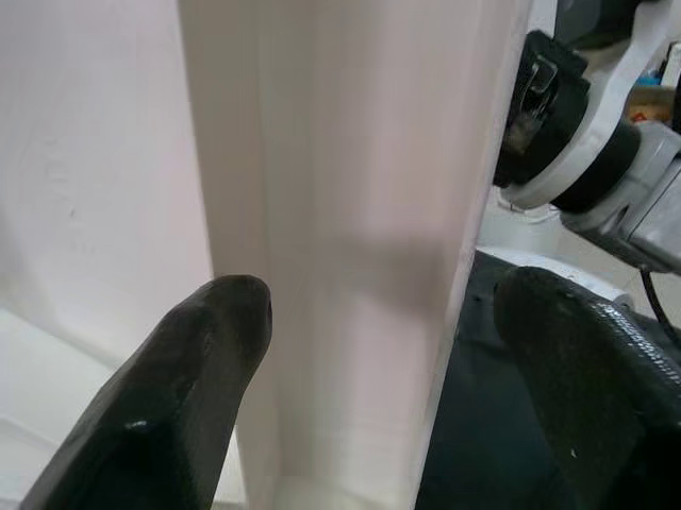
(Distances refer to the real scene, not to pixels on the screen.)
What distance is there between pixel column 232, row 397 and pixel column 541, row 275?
Roughly 66mm in a straight line.
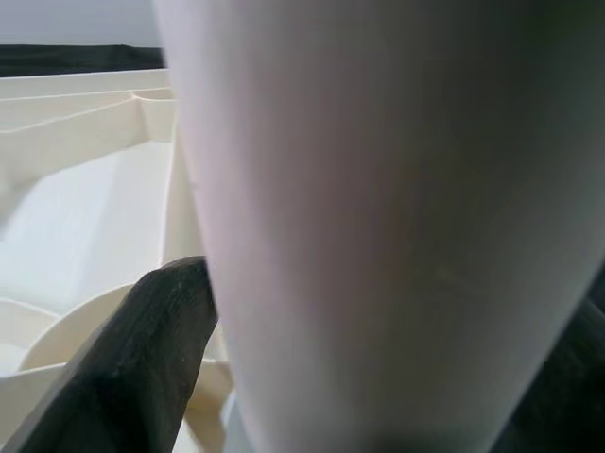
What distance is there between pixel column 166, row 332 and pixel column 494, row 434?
Roughly 64mm in a straight line.
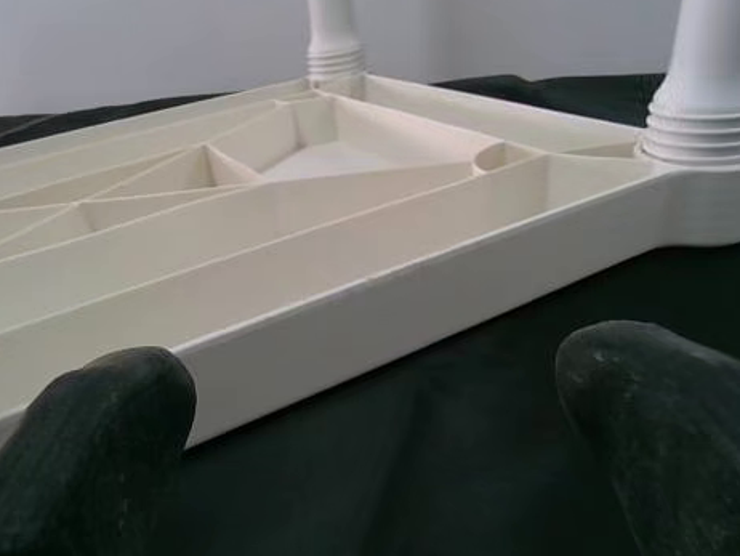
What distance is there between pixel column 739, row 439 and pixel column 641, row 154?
Roughly 225mm in a straight line.
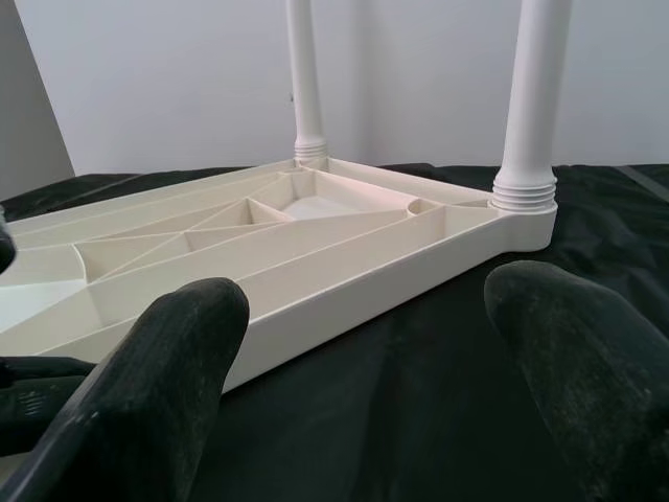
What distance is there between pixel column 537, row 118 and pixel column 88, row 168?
Roughly 814mm in a straight line.
